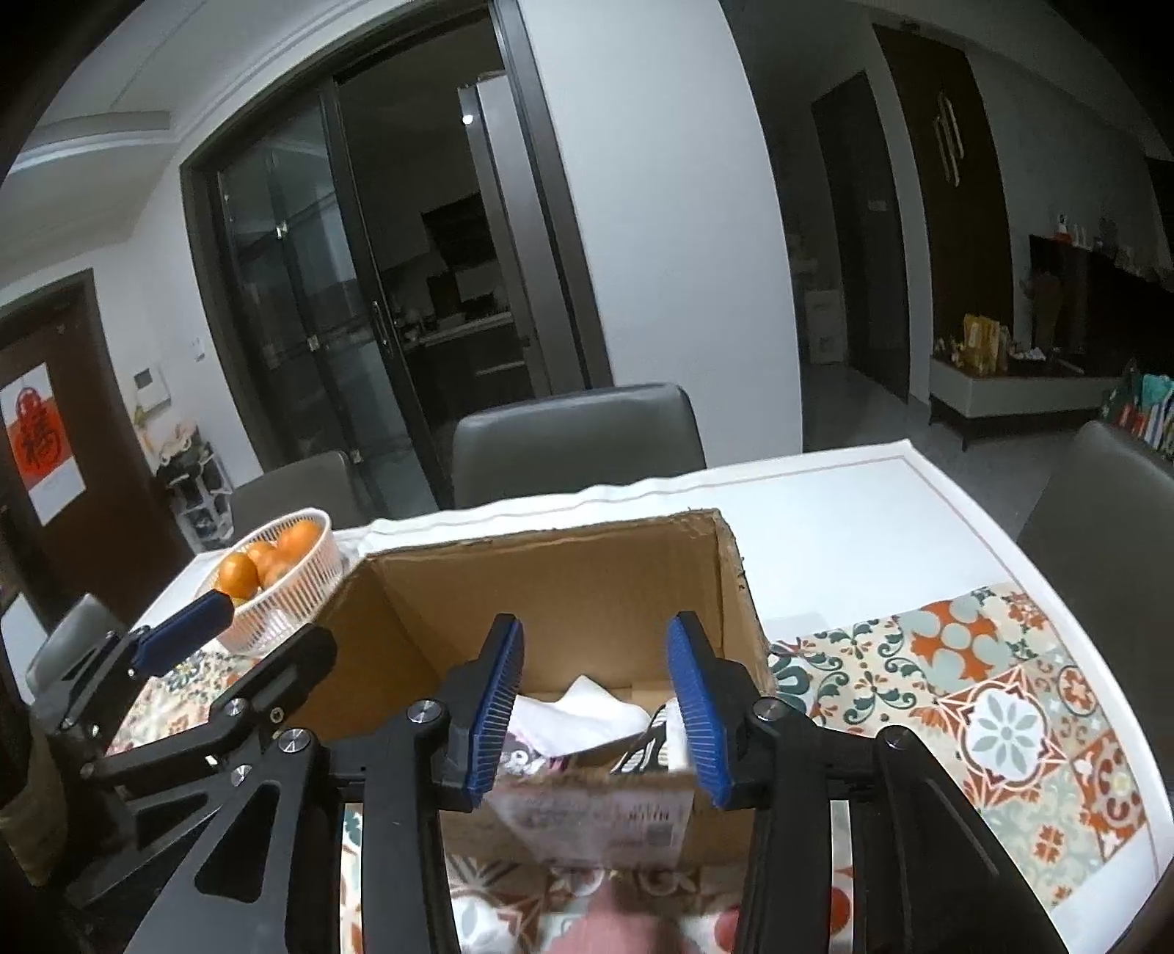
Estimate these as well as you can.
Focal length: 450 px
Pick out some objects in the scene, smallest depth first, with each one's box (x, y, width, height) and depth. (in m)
1. brown cardboard box: [294, 511, 479, 356]; 0.267 m
2. white cloth: [508, 676, 142, 82]; 0.276 m
3. white cloth: [139, 441, 1035, 513]; 0.403 m
4. orange fruit: [214, 553, 46, 47]; 0.458 m
5. orange fruit: [262, 551, 35, 38]; 0.478 m
6. orange fruit: [277, 519, 44, 44]; 0.507 m
7. gray leather chair: [453, 384, 253, 123]; 0.595 m
8. gray leather chair: [230, 451, 141, 88]; 0.691 m

